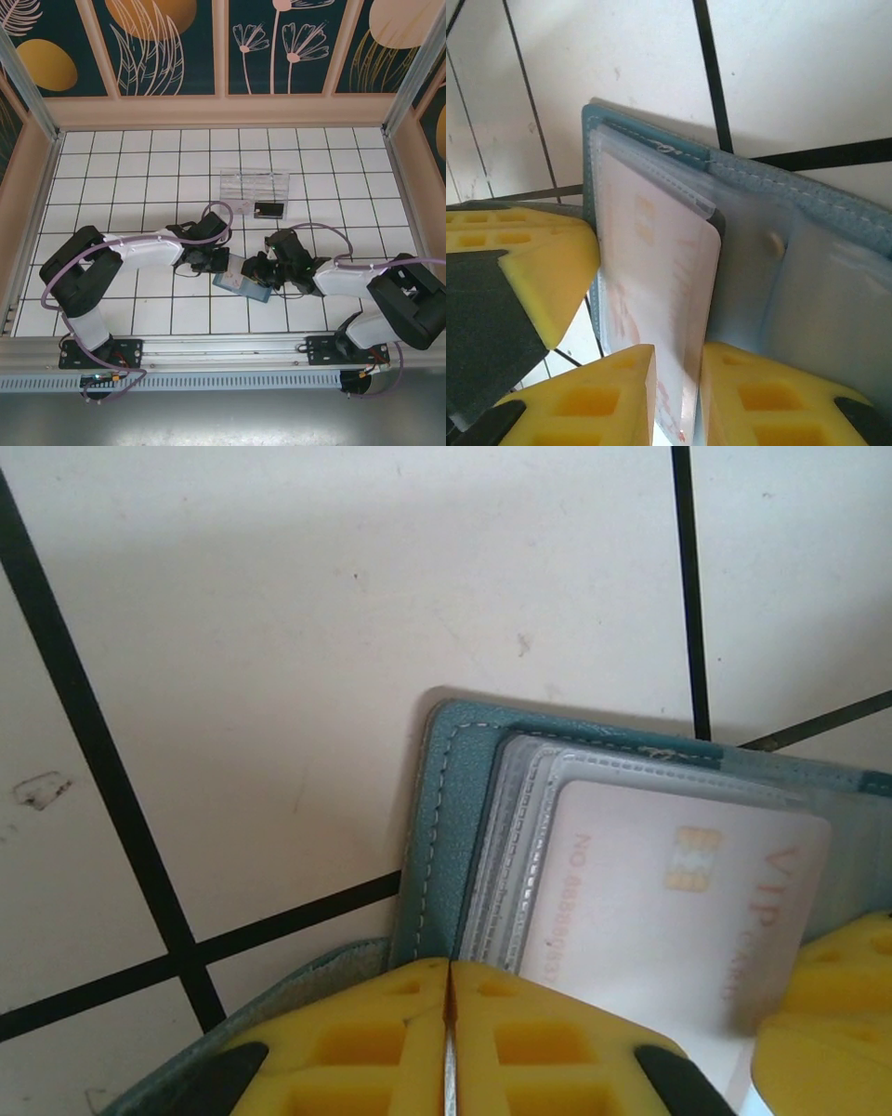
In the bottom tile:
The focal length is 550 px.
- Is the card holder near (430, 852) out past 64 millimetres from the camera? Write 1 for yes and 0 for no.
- 1
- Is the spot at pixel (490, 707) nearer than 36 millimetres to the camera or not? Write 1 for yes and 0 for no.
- 0
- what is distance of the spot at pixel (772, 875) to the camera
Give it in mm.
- 103 millimetres.
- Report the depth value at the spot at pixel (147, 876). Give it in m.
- 0.078 metres.
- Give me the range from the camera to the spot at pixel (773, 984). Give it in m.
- 0.106 metres.
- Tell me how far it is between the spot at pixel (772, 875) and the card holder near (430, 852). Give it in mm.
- 66 millimetres.
